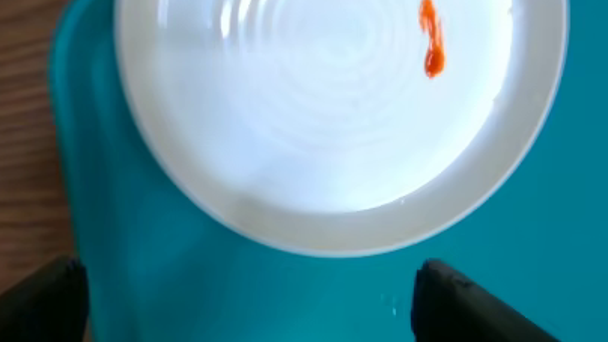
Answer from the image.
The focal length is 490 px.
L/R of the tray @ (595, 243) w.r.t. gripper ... Right
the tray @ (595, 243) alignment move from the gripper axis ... Right 173 mm, down 94 mm
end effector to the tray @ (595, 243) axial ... 117 mm
